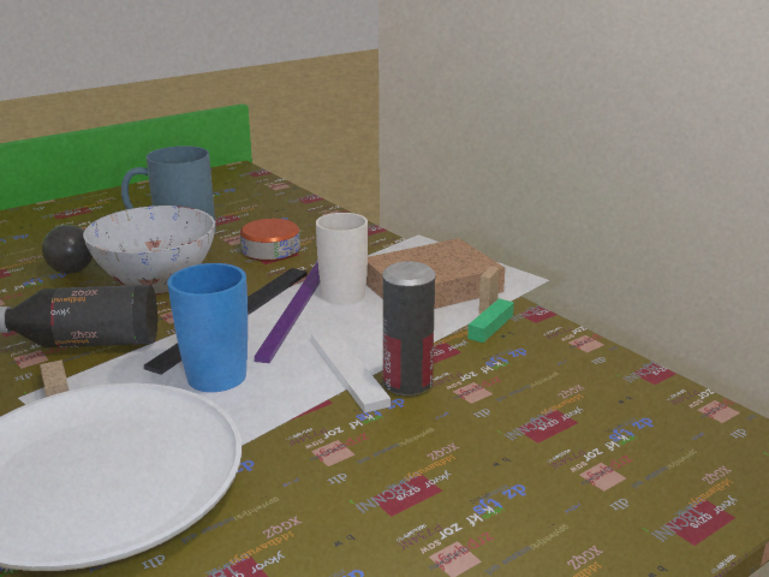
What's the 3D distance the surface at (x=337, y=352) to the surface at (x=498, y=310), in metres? 0.206
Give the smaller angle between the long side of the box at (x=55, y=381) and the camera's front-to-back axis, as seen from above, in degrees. 24
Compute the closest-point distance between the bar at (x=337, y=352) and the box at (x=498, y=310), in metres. 0.141
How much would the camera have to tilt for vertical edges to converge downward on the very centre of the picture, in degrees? 64
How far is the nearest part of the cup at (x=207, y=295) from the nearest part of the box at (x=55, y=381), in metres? 0.118
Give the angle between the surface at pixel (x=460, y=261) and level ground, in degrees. 0
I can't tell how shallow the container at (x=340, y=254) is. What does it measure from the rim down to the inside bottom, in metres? 0.095
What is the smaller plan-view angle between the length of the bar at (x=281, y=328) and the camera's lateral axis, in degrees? 79
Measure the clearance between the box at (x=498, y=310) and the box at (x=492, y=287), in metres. 0.005
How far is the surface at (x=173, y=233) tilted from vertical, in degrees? 29
